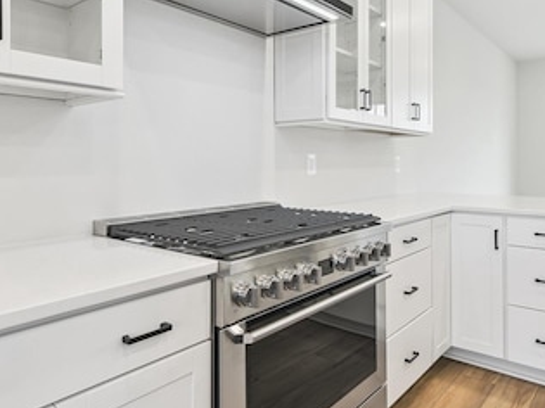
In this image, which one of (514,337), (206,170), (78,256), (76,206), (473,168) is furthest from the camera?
(473,168)

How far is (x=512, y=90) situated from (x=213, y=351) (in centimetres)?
618

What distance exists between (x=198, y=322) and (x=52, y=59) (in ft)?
2.53

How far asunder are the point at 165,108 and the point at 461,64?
3.59 metres

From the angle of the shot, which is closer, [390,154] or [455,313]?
[455,313]

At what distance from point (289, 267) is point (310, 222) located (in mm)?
355

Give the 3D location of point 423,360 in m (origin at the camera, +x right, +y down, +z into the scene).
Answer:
(0.78, 0.81, 2.35)

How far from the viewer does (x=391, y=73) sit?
2594 mm

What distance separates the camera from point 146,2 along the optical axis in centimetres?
176

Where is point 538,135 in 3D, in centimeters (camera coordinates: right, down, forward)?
(350, -89, 607)

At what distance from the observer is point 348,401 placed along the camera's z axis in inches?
67.4

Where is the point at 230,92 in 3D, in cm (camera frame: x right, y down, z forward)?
(-18, -49, 211)

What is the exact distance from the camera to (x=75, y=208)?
1569 millimetres

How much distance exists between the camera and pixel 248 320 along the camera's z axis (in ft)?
4.19

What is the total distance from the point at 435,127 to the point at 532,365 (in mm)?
2153

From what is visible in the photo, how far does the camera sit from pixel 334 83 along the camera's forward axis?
2171mm

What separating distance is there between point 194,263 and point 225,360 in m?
0.28

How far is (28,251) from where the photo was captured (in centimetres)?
135

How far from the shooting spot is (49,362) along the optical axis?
888 mm

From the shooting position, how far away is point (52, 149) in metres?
1.51

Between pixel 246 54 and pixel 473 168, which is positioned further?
pixel 473 168

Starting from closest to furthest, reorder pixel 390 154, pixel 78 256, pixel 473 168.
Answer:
pixel 78 256
pixel 390 154
pixel 473 168

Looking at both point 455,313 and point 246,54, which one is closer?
point 246,54
